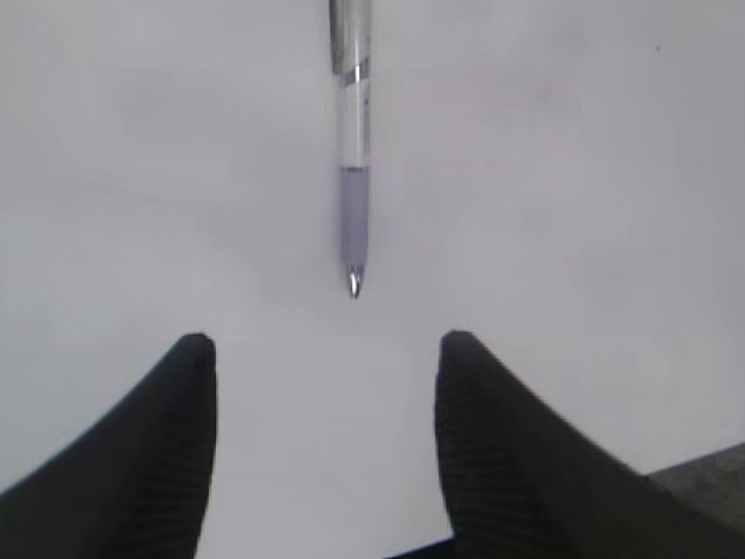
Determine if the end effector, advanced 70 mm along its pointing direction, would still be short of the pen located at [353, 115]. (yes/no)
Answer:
Yes.
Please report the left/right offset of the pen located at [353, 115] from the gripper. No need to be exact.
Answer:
Right by 1 cm.
